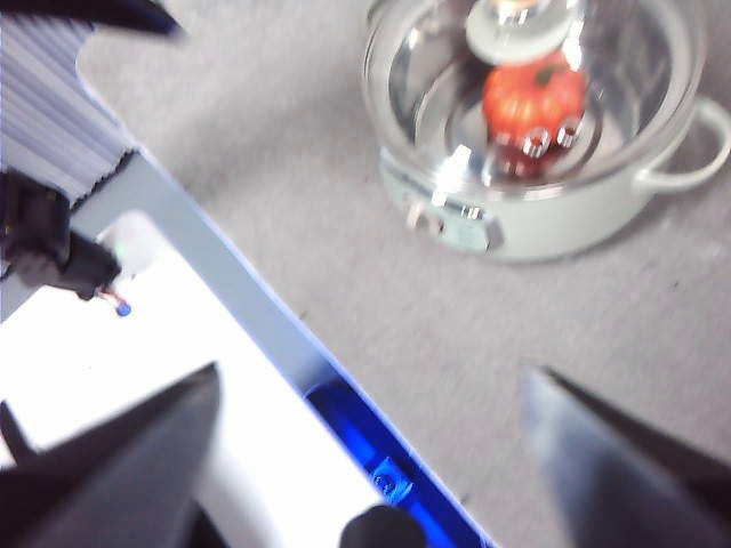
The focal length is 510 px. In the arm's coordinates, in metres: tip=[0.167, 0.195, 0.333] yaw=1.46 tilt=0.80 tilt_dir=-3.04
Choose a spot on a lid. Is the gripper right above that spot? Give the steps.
Lid: pixel (640, 70)
Going straight down, the gripper lands at: (453, 456)
Gap right in the image ≈ 0.170 m
Gap up in the image ≈ 0.287 m
Image right, in the arm's axes = (cos(yaw), sin(yaw)) = (cos(1.46), sin(1.46)) = (0.111, 0.994)
Image up, in the arm's axes = (-sin(yaw), cos(yaw)) = (-0.994, 0.111)
Move = gap right × image right + gap up × image up = 0.170 × (0.111, 0.994) + 0.287 × (-0.994, 0.111) = (-0.266, 0.201) m
Goal = tip + move = (0.167, 0.195) + (-0.266, 0.201) = (-0.099, 0.396) m
Distance to move = √((-0.266)² + 0.201²) = 0.333 m
Lined up (within 0.02 m)? 0.333 ≥ 0.02, so no
